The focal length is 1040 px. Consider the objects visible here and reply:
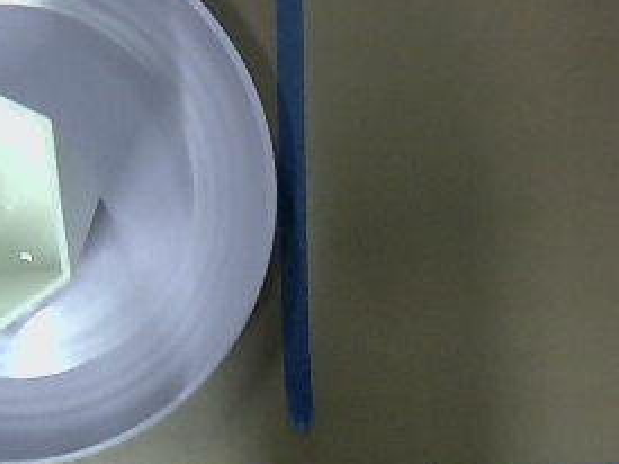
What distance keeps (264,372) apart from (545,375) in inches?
4.37

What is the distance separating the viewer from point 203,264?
395 mm

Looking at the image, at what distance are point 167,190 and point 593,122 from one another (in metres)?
0.163

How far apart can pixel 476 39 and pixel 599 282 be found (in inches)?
4.13

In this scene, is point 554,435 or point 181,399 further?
point 554,435

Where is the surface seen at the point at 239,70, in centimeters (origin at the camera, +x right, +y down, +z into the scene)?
(-2.4, -5.6, 36.9)

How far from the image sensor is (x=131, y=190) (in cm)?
39.4

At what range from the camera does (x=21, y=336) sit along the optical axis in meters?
0.396

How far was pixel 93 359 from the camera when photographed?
39.7 centimetres

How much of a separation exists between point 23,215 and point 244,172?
82 mm

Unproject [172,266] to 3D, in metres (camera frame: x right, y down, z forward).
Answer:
(-0.052, 0.013, 0.396)

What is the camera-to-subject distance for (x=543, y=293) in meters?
0.407

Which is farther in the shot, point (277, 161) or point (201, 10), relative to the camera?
point (277, 161)

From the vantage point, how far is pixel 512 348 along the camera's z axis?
408mm

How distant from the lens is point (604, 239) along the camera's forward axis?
1.335 ft

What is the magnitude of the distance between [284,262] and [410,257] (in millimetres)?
49

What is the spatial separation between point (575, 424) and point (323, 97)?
162 mm

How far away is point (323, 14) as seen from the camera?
39.6 centimetres

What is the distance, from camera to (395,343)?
1.331ft

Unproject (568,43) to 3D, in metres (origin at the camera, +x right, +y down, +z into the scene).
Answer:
(0.097, -0.070, 0.401)
